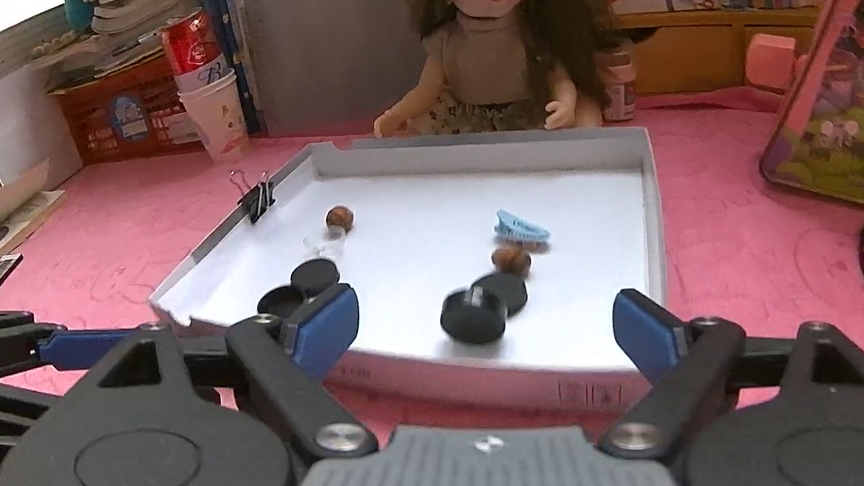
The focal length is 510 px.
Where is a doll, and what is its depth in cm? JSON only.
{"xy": [509, 13], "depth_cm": 41.9}
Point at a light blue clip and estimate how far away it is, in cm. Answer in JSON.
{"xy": [513, 227], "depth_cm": 32.3}
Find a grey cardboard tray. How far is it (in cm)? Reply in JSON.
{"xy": [422, 200], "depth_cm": 39.4}
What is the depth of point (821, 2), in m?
0.443
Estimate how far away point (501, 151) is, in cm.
40.6
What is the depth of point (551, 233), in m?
0.331
